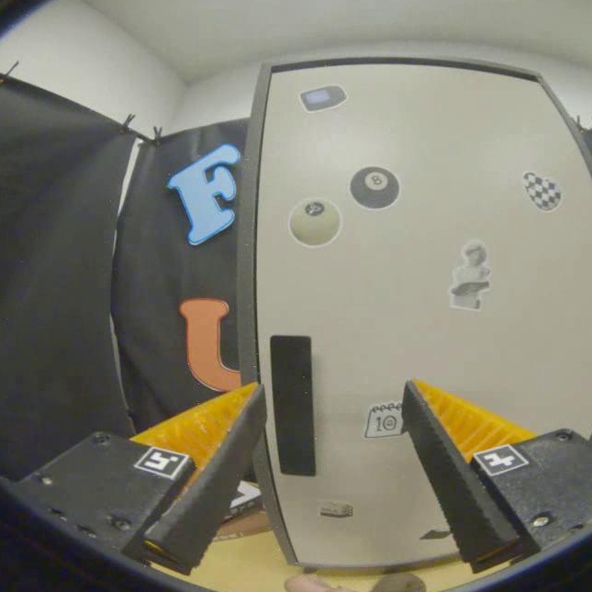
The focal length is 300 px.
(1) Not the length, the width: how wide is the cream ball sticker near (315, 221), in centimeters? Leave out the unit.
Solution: 4.3
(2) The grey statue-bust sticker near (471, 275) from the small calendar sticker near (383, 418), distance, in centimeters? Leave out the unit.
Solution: 14.9
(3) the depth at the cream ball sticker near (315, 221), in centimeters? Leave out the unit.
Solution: 24.3
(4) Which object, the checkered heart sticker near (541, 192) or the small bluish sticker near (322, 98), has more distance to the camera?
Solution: small bluish sticker
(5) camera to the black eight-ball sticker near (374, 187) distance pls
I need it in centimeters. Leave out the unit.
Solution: 24.1
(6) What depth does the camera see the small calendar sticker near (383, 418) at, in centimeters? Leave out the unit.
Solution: 21.4
